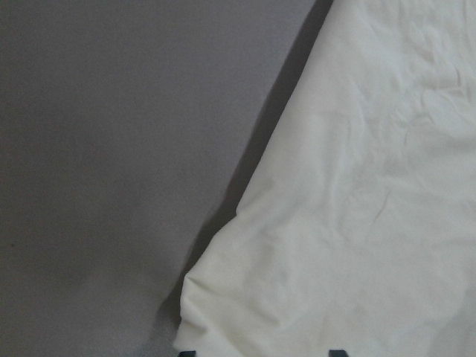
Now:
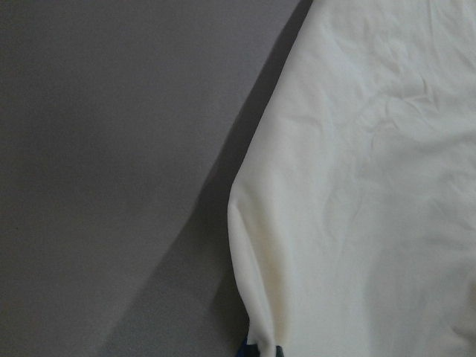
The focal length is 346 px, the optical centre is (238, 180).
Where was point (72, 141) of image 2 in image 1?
[77, 142]
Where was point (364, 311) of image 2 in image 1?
[392, 321]
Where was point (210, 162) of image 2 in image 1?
[230, 163]
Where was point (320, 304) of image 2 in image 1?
[347, 316]
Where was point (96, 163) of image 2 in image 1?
[104, 166]
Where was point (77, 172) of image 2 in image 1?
[84, 178]
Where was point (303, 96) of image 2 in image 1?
[333, 88]
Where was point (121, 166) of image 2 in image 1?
[132, 170]
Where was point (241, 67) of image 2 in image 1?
[263, 56]
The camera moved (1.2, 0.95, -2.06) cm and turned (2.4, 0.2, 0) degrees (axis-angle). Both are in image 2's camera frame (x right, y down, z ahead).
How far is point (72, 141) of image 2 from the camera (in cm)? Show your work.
In image 1: (77, 142)
Lens distortion: small
Without the rotation = (77, 142) rotated by (-2.4, -0.2, 0) degrees = (76, 157)
Disparity in y = 157 - 141 = 16 px
Pixels from centre = 157 - 180 = -23 px
Depth = (focal length · move down - pixels from centre · move ahead) / disparity = (346 · 0.95 - (-23) · (-2.06)) / 16 = (328.7 - 47.38) / 16 = 281.32 / 16 = 17.6 cm
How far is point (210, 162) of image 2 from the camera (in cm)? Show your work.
In image 1: (230, 163)
Lens distortion: small
Without the rotation = (230, 163) rotated by (-2.4, -0.2, 0) degrees = (229, 178)
Disparity in x = 229 - 210 = 19 px
Pixels from centre = 229 - 238 = -9 px
Depth = (focal length · move right - pixels from centre · move ahead) / disparity = (346 · 1.2 - (-9) · (-2.06)) / 19 = (415.2 - 18.54) / 19 = 396.66 / 19 = 20.9 cm
